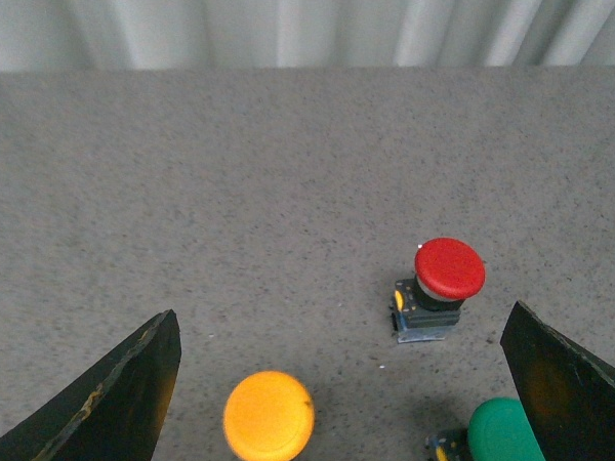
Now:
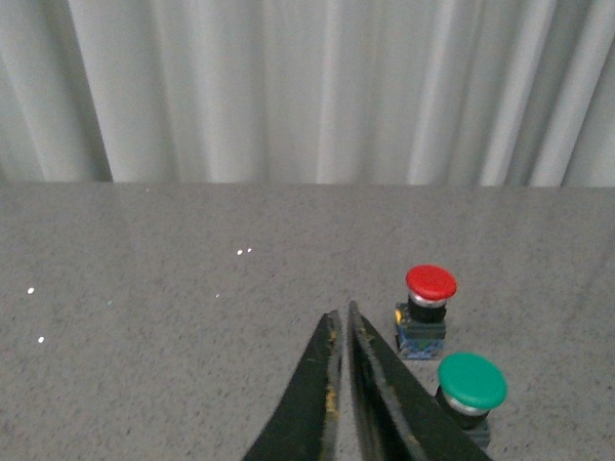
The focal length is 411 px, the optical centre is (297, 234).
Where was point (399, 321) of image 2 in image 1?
[400, 306]
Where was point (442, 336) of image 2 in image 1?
[454, 322]
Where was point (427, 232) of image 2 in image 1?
[423, 141]
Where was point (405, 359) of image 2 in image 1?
[402, 343]
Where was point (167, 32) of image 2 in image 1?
out of view
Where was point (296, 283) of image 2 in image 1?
[259, 231]
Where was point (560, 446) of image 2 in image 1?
hidden
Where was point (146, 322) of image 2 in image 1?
[61, 307]
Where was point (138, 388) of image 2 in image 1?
hidden
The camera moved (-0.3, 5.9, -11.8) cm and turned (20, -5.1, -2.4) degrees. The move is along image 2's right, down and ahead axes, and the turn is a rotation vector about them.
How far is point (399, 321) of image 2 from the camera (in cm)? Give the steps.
Same point in image 1: (400, 306)
Lens distortion: small
Corrected for the turn = (400, 306) rotated by (-20, 5.1, 2.4) degrees = (451, 482)
Shift in y = 482 - 321 = 161 px
Pixels from centre = 482 - 234 = 248 px
Depth = (focal length × move down - pixels from centre × move ahead) / shift = (411 × 5.9 - 248 × (-11.8)) / 161 = (2424.9 - (-2926.4)) / 161 = 5351.3 / 161 = 33.2 cm
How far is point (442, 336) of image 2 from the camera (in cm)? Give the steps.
Same point in image 1: (454, 322)
Lens distortion: small
Corrected for the turn = (454, 322) rotated by (-20, 5.1, 2.4) degrees = (520, 509)
Shift in y = 509 - 336 = 173 px
Pixels from centre = 509 - 234 = 275 px
Depth = (focal length × move down - pixels from centre × move ahead) / shift = (411 × 5.9 - 275 × (-11.8)) / 173 = (2424.9 - (-3245)) / 173 = 5669.9 / 173 = 32.8 cm
